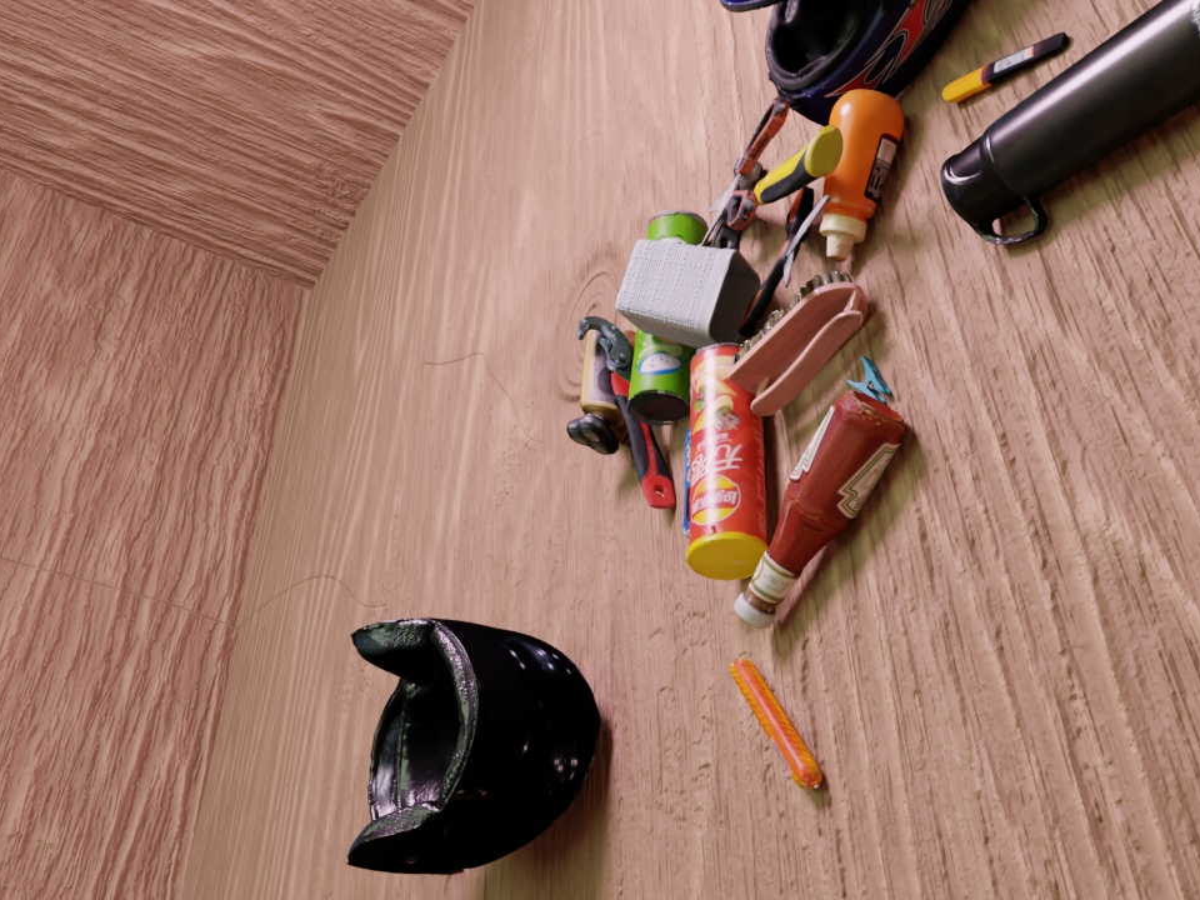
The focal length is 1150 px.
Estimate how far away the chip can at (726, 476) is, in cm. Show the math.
Edges: (726, 343), (726, 581)
Physical span across the line of sight ≈ 21.4 cm
Span in the image = 581 - 343 = 238 px
Depth = focal length * physical span / span in the image = 1150 * 21.4 / 238 = 103.4 cm
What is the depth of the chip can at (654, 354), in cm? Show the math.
Edges: (677, 211), (656, 424)
Physical span across the line of sight ≈ 23.1 cm
Span in the image = sqrt((677 - 656)^2 + (424 - 211)^2) = 214 px
Depth = focal length * physical span / span in the image = 1150 * 23.1 / 214 = 124.1 cm
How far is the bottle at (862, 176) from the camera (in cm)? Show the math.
Edges: (865, 89), (846, 260)
Physical span across the line of sight ≈ 15.4 cm
Span in the image = sqrt((865 - 846)^2 + (260 - 89)^2) = 172 px
Depth = focal length * physical span / span in the image = 1150 * 15.4 / 172 = 103.0 cm
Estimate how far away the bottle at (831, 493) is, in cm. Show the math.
Edges: (880, 401), (747, 623)
Physical span across the line of sight ≈ 20.6 cm
Span in the image = sqrt((880 - 747)^2 + (623 - 401)^2) = 259 px
Depth = focal length * physical span / span in the image = 1150 * 20.6 / 259 = 91.5 cm
